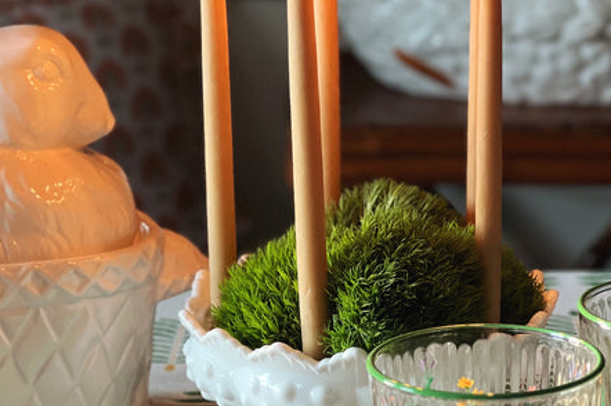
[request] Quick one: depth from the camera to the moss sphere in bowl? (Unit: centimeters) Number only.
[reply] 71.2
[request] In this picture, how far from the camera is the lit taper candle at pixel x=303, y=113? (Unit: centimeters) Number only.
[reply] 69.8
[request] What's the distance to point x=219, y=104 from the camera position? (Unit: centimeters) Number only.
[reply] 78.6
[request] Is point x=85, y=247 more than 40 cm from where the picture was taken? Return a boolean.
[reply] True
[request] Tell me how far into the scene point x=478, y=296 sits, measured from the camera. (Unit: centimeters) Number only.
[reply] 72.4
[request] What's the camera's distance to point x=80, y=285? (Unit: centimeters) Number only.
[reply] 78.6
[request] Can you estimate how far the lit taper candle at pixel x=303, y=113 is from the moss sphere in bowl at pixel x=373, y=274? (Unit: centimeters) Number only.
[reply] 6.8
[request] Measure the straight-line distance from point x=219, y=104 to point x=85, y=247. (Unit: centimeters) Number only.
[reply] 8.6
